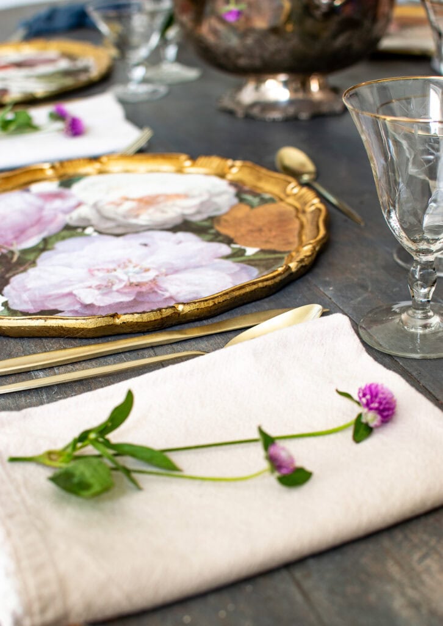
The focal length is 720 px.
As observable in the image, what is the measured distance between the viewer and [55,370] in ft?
1.58

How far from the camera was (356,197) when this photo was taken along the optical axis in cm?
77

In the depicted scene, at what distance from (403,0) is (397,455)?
6.54ft

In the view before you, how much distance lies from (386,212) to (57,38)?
147 centimetres

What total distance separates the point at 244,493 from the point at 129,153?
62cm

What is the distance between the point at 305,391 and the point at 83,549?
0.53 ft

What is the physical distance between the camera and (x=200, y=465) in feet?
1.18

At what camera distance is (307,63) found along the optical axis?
38.6 inches

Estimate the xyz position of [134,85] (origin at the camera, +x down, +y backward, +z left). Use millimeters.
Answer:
(-396, -1253, 152)

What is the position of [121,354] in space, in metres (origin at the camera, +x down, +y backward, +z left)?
(0.03, -0.50, 0.07)

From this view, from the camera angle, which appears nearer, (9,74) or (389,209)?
(389,209)

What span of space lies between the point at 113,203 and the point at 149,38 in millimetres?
581

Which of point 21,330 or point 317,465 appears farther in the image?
point 21,330

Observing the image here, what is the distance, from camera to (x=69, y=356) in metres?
0.49

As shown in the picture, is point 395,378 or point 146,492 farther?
point 395,378

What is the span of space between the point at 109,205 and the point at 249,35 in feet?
1.24

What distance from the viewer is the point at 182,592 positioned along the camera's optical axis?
0.30 m

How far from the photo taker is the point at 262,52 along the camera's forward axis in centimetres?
97

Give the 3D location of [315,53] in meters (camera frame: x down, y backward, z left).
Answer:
(-0.35, -0.96, -0.13)

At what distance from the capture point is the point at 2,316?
52 centimetres

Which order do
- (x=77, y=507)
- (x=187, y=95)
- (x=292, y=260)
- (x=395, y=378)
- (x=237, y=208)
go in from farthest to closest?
1. (x=187, y=95)
2. (x=237, y=208)
3. (x=292, y=260)
4. (x=395, y=378)
5. (x=77, y=507)

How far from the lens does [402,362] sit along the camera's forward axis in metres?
0.47

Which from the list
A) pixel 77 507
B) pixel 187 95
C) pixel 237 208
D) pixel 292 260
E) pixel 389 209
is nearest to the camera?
pixel 77 507
